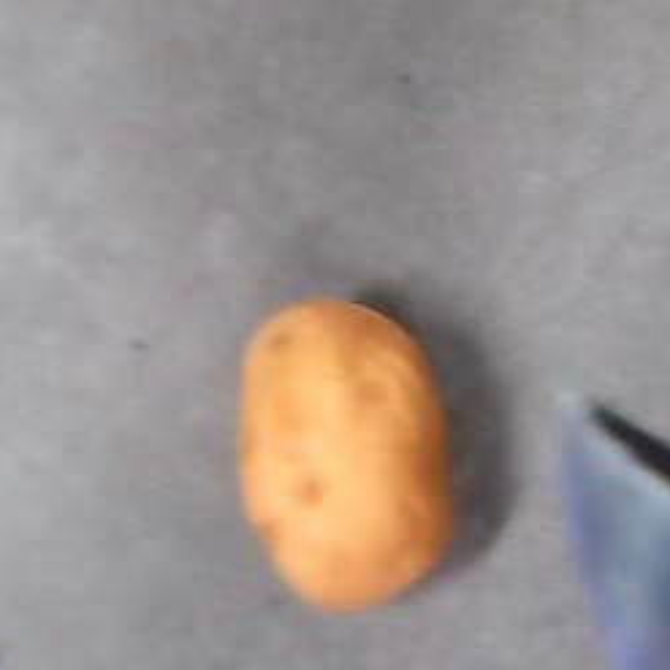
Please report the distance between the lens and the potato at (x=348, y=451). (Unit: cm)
34.2 cm

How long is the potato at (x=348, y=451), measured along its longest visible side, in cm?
9.0 cm

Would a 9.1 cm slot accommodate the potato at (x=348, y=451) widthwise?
yep

